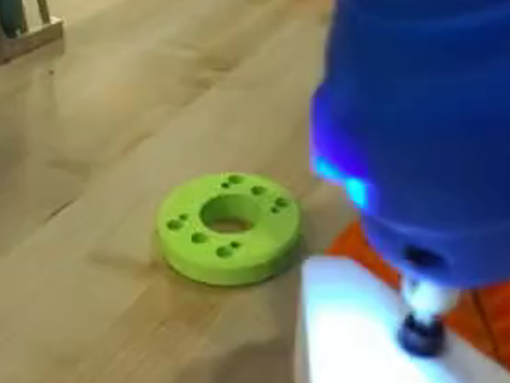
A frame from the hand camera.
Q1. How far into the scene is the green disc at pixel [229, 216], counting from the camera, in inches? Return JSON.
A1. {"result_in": 16.9}

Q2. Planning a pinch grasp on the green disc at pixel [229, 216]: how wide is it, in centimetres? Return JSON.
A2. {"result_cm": 8.5}

